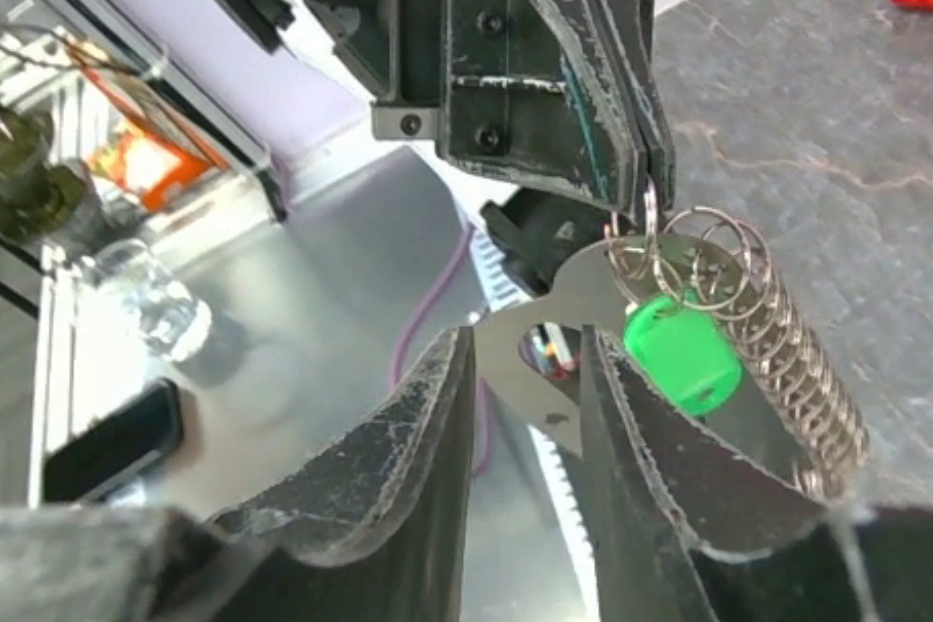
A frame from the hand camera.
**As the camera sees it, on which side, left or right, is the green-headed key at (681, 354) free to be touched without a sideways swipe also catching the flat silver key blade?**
Right.

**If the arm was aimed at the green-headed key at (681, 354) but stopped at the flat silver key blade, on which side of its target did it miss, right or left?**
Left.

